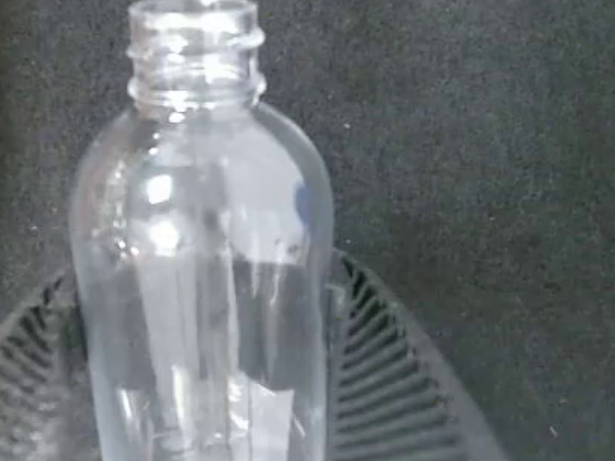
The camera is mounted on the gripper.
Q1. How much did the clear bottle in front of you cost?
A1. Can't tell from the photo.

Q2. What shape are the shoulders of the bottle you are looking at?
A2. Rounded and sloping.

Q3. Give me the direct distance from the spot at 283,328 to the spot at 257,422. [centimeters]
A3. 1.7cm

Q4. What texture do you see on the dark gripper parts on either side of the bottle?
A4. Parallel ribs or slats.

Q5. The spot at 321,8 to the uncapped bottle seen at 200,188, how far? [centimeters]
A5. 8.4cm

